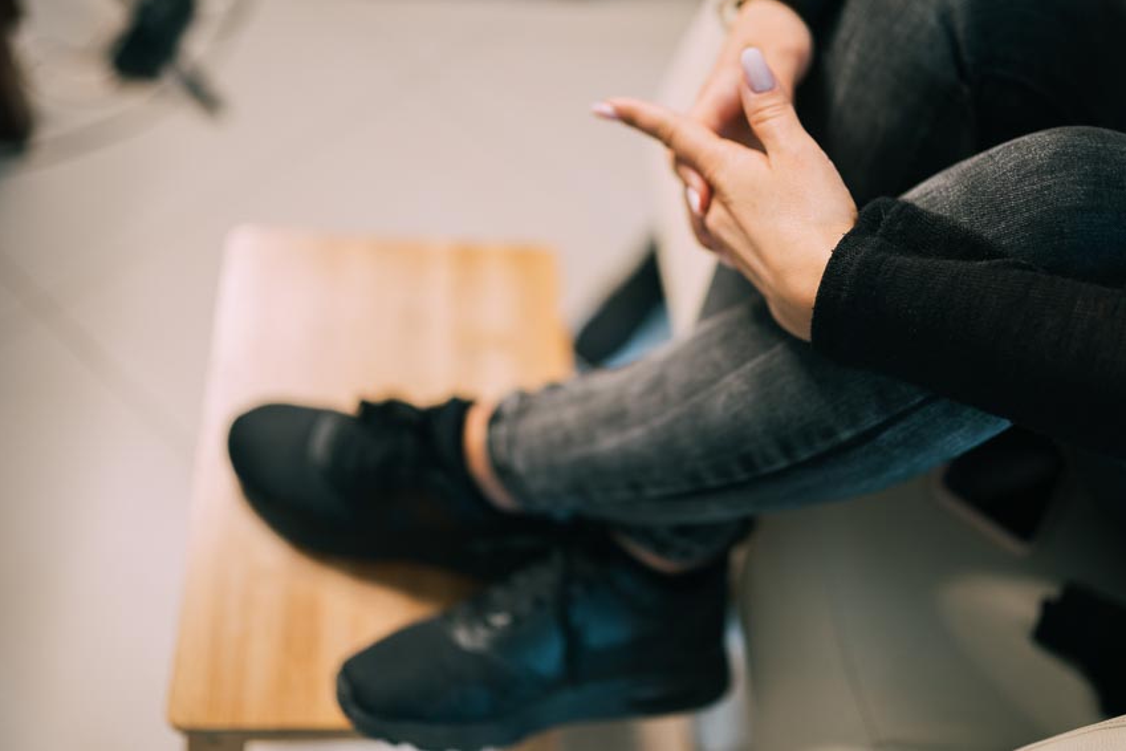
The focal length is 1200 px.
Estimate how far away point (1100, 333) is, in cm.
60.0
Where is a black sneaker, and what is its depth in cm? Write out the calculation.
Pixel: (378, 487)
Edge pixels: (230, 439), (553, 540)
Apparent size = √((553 - 230)² + (540 - 439)²) = 338 px
Real size ≈ 25.0 cm
Distance = focal length × real size / apparent size = 1200 × 25.0 / 338 = 88.8 cm
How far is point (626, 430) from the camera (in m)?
0.79
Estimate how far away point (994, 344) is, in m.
0.61
